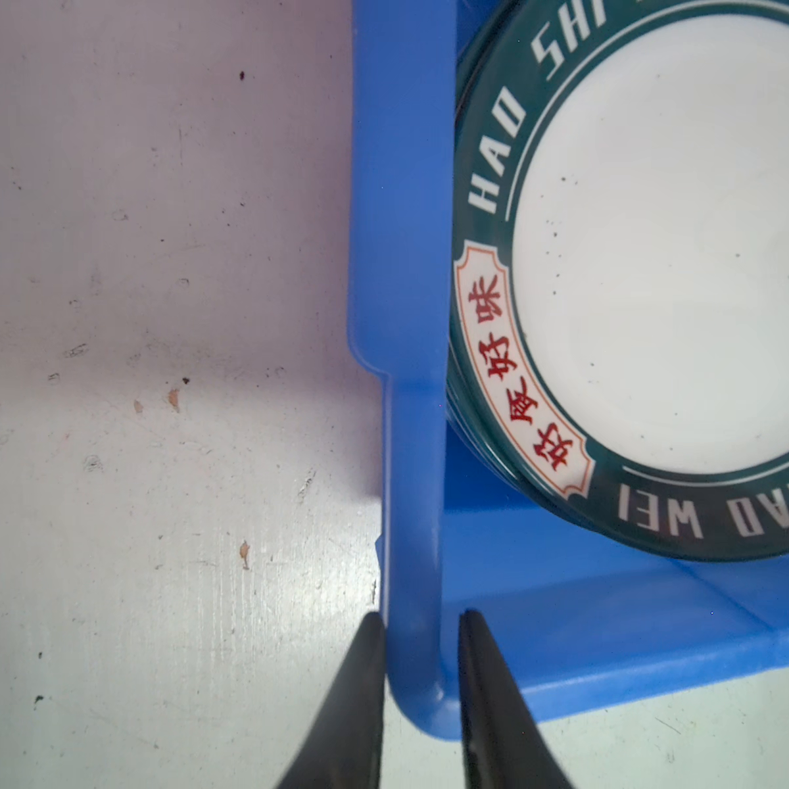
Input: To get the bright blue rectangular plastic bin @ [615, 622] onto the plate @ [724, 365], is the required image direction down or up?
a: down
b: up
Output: b: up
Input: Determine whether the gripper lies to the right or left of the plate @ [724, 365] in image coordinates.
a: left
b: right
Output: a: left
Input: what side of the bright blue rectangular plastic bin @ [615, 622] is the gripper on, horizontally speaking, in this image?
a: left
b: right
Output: a: left
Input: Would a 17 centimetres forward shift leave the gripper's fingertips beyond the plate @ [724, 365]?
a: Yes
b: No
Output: a: Yes
